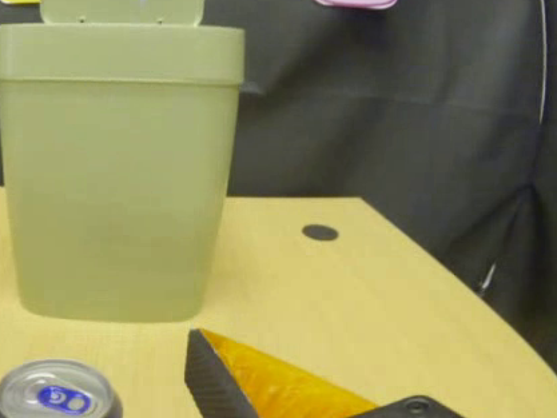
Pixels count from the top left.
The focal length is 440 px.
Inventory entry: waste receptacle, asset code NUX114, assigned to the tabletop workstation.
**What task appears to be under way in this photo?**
The robot may be about to place the can in the bin, although the photo alone does not confirm this.

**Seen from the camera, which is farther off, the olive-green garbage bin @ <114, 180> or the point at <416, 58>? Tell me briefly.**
Looks like the point at <416, 58>.

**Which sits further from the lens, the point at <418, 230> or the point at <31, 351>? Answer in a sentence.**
The point at <418, 230>, it's more distant.

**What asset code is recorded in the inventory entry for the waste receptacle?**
NUX114

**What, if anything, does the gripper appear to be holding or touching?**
Nothing visible

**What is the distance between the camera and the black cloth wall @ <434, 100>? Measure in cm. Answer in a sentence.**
That's 77.8 cm.

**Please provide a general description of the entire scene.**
A light wood-coloured tabletop holds a pale green bin on the left, with the top of a metal can visible in the lower left corner and a dark round spot farther back on the surface. Part of a black and orange gripper enters from the bottom edge. Dark fabric hangs behind the table, and small parts of yellow and pink objects are visible at the top.

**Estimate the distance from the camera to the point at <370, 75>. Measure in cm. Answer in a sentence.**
The depth is 73.9 cm.

